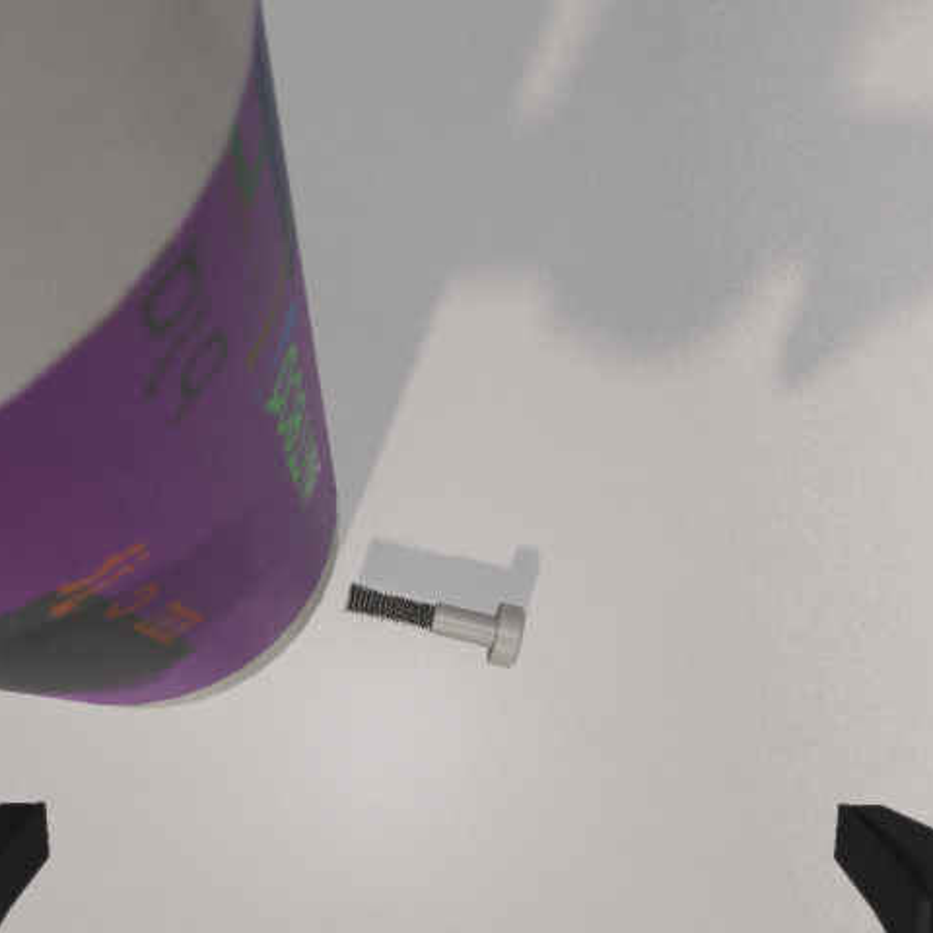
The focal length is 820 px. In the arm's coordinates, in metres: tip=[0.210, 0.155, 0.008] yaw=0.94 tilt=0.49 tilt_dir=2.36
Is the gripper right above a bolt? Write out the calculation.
Bolt: pixel (448, 621)
Spot straight below the gripper: (418, 798)
Gap right in the picture ~ 0.005 m
Gap up in the picture ~ 0.031 m
Picture right, in the arm's axes = (cos(yaw), sin(yaw)) = (cos(0.94), sin(0.94)) = (0.590, 0.808)
Picture up, in the arm's axes = (-sin(yaw), cos(yaw)) = (-0.808, 0.590)
Move = gap right * picture right + gap up * picture up = 0.005 * (0.590, 0.808) + 0.031 * (-0.808, 0.590) = (-0.022, 0.022) m
Target = tip + move = (0.210, 0.155) + (-0.022, 0.022) = (0.188, 0.177) m
Distance to move = sqrt((-0.022)**2 + 0.022**2) = 0.031 m
Lined up (within 0.02 m)? 0.031 >= 0.02, so no
